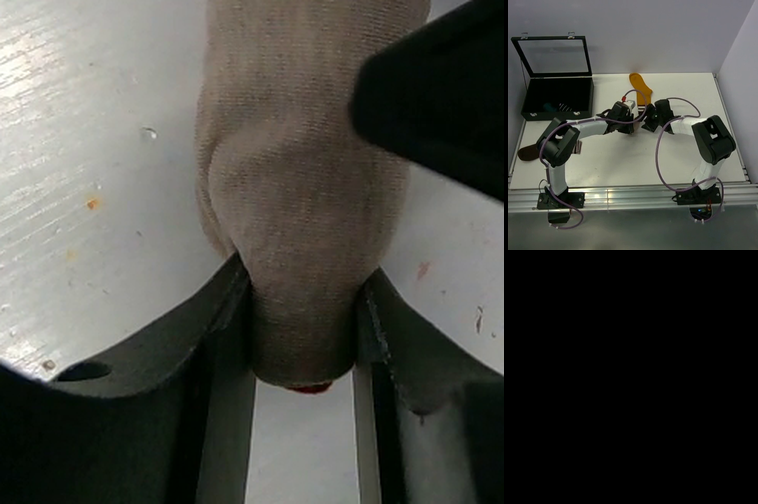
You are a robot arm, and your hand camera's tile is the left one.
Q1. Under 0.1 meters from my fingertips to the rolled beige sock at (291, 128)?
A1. yes

